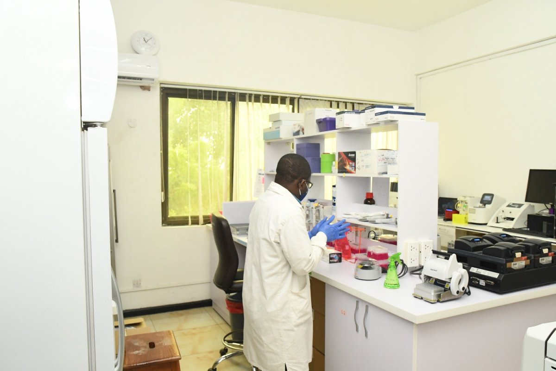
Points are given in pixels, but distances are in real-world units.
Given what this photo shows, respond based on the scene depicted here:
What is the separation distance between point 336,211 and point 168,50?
2.31 metres

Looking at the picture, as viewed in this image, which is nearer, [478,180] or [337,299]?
[337,299]

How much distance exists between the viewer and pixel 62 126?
2.95 feet

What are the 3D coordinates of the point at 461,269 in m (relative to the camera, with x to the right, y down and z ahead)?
(0.87, 0.40, 1.94)

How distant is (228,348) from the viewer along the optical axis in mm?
3139

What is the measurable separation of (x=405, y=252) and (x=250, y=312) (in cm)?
98

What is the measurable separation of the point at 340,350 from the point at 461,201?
258cm

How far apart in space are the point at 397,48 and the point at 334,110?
7.72 ft

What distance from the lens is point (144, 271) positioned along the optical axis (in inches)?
156

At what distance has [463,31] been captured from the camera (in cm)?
454

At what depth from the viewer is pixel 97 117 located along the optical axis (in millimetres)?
948

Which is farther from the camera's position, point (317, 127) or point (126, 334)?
point (317, 127)

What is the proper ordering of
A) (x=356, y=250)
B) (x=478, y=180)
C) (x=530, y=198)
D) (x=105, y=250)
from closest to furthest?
(x=105, y=250), (x=356, y=250), (x=530, y=198), (x=478, y=180)

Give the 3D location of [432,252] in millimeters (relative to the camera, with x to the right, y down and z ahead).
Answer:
(882, 381, 2338)

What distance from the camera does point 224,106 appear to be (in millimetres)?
4270

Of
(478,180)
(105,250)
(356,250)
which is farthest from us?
(478,180)

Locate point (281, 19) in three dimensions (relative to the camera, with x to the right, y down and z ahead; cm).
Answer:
(3, -180, 442)

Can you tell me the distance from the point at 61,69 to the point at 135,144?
10.2 feet

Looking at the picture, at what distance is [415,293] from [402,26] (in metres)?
3.97

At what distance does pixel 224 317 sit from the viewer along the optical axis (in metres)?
3.79

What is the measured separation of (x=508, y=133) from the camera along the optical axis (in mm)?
4141

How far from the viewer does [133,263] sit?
3.91m
